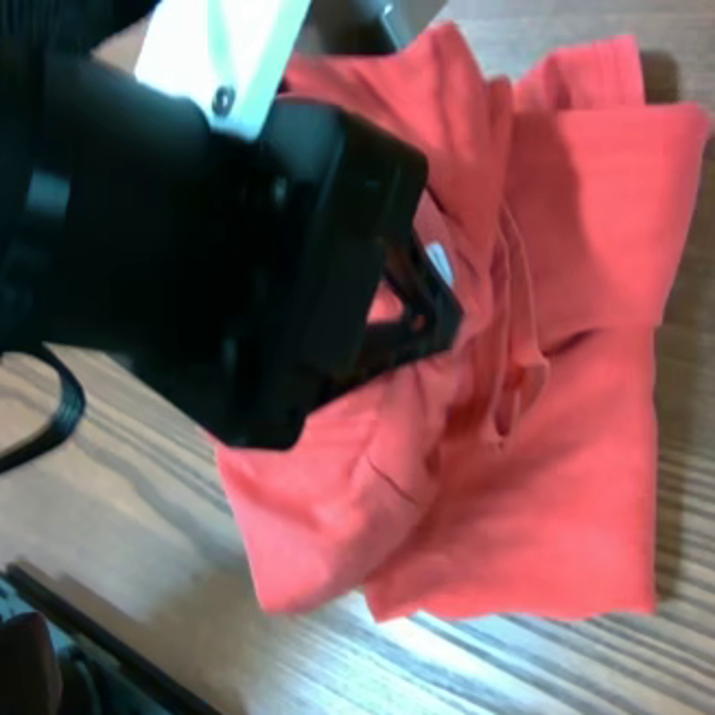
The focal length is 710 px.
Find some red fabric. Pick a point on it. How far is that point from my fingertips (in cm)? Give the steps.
Where the fingertips would meet: pixel (408, 653), depth: about 9.5 cm
Red fabric: pixel (458, 495), depth: about 30.2 cm
Forward = object depth - fingertip depth = 30.2 - 9.5 = 20.7 cm
Right of the fingertips: about 2.0 cm
Down from the fingertips: about 0.9 cm
Total distance = sqrt(forward^2 + right^2 + down^2) = sqrt(20.7^2 + 2.0^2 + 0.9^2) = 20.8 cm
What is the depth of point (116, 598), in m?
0.47
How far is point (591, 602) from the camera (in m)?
0.28
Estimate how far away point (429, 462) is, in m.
0.25
